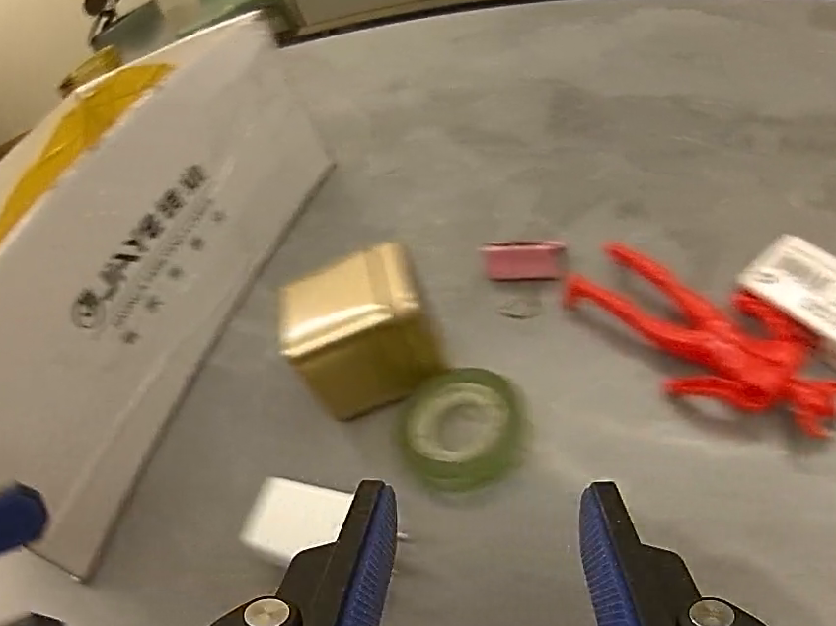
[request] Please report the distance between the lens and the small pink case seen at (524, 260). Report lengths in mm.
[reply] That's 265 millimetres.
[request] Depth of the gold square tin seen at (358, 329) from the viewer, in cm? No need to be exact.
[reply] Roughly 21 centimetres from the viewpoint.
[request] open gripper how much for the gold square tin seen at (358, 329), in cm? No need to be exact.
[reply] Looks like 5 centimetres.
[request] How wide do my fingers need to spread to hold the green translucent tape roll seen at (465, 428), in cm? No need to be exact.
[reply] About 5 centimetres, judging by the image.
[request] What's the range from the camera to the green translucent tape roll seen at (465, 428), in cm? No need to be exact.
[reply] About 23 centimetres from the camera.
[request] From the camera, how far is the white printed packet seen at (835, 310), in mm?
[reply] It's 194 millimetres away.
